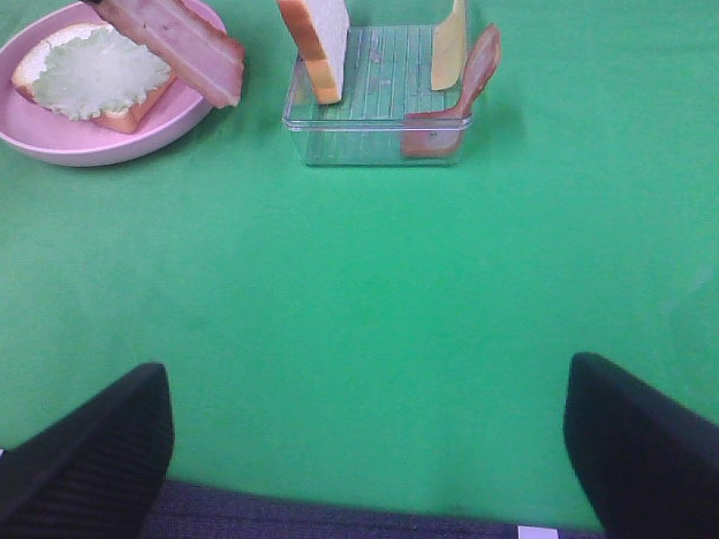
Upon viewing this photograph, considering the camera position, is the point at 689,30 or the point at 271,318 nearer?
the point at 271,318

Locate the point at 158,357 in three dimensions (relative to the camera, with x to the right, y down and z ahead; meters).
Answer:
(-0.125, 0.055, 0.363)

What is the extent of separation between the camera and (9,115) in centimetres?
47.3

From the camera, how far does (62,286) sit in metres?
0.398

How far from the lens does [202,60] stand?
396mm

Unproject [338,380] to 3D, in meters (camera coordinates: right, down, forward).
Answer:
(-0.013, 0.066, 0.344)

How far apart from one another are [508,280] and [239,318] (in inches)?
6.87

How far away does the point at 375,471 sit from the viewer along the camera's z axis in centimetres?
31.5

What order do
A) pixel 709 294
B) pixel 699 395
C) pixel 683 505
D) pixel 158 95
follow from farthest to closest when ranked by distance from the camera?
pixel 158 95, pixel 709 294, pixel 699 395, pixel 683 505

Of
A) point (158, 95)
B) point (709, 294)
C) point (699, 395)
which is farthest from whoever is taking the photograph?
point (158, 95)

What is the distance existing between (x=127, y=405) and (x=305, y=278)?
284 mm

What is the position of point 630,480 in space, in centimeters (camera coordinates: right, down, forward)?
(4.5, 3.5, 9.8)

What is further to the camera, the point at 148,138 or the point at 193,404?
the point at 148,138

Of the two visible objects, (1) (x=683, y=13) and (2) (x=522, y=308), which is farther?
(1) (x=683, y=13)

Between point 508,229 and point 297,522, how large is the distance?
0.730 ft

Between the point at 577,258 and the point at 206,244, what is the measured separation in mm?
250

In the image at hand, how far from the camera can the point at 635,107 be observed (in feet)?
1.437

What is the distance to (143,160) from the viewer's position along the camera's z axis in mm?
454

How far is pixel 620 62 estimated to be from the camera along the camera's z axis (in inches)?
18.33

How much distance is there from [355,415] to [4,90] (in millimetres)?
406

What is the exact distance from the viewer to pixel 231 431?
33.4cm

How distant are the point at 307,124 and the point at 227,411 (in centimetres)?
19.4

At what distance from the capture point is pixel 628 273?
0.363 m
